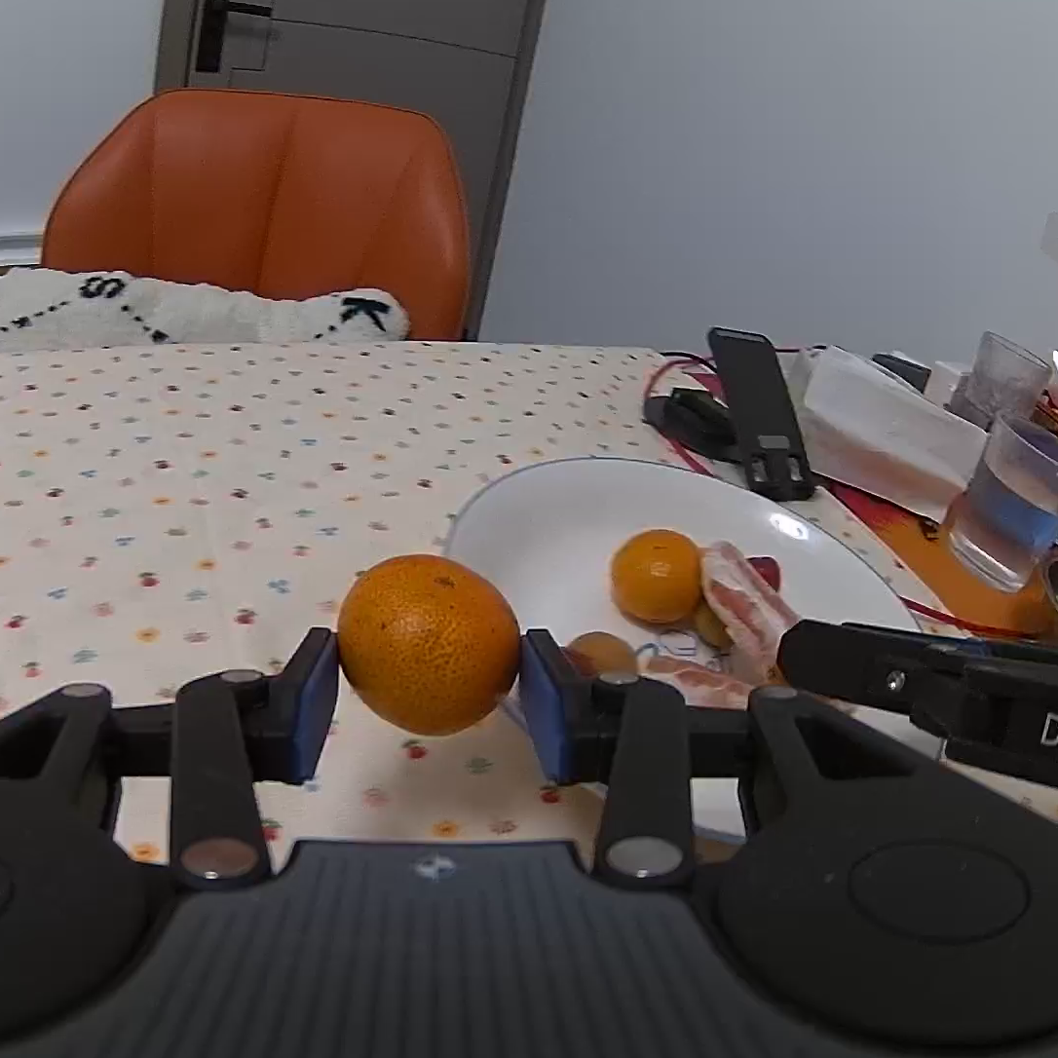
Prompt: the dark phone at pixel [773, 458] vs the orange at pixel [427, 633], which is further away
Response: The dark phone

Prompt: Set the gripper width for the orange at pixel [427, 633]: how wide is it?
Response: Around 3.8 cm

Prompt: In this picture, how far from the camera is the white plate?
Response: Around 29.9 cm

